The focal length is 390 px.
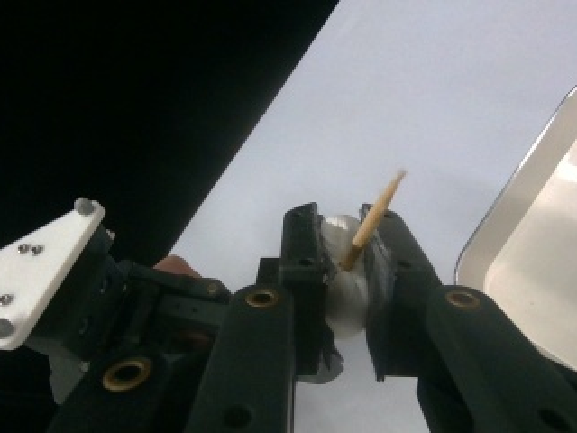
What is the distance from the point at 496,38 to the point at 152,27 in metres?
0.700

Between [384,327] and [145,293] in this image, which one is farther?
[145,293]

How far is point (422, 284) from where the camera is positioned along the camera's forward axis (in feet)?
0.250

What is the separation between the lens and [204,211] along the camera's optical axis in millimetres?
490

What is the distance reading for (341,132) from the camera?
1.153ft

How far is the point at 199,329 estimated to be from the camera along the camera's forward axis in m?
0.182

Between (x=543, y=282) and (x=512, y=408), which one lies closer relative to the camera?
(x=512, y=408)

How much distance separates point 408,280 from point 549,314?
143 mm

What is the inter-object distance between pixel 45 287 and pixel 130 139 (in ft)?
2.659

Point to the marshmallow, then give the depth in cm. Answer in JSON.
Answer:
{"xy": [347, 282], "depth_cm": 10.0}

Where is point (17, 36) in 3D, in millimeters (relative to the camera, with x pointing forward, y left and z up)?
(780, 532, 353)

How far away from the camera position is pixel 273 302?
0.237 ft

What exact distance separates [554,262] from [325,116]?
0.249 metres

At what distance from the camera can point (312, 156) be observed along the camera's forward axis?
0.371m

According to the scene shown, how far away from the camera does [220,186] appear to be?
487 millimetres

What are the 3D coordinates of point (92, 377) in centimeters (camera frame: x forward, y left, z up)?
(5.6, 2.8, -2.3)

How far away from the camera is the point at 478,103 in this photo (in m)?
0.256
